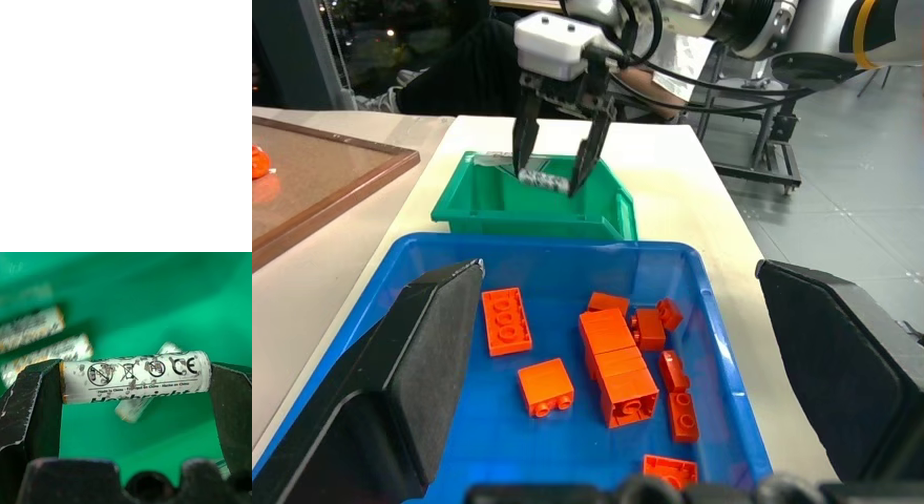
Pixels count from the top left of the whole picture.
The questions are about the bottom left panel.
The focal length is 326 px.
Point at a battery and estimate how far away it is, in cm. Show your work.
Position in the image: (137, 380)
Edges: (62, 383), (211, 372)
Apparent size = sqrt((211 - 62)**2 + (383 - 372)**2) = 149 px
True size ~ 5.0 cm
Distance = focal length * true size / apparent size = 326 * 5.0 / 149 = 10.9 cm
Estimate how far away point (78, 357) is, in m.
0.164
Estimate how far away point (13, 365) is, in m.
0.158
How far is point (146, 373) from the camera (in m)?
0.106
